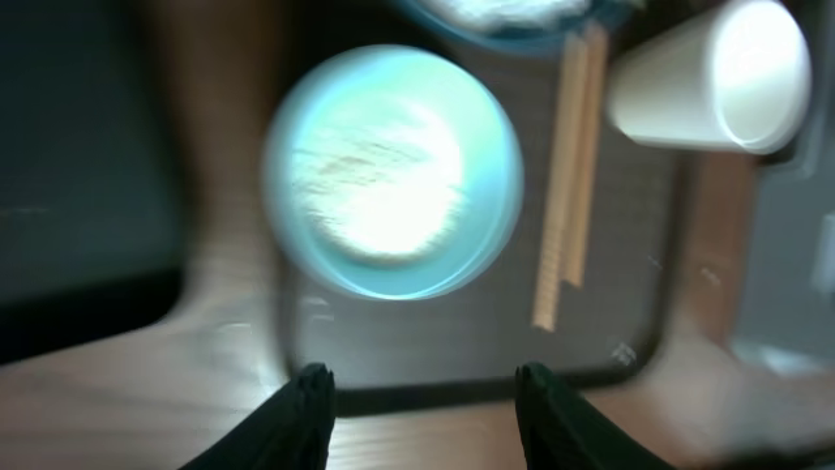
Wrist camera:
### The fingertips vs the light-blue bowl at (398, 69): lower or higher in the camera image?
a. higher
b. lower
b. lower

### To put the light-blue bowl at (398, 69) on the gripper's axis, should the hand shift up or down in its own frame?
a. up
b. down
a. up

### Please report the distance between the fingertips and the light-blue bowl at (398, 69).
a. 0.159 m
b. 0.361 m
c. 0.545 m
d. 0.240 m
a. 0.159 m

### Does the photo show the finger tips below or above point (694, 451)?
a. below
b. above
b. above

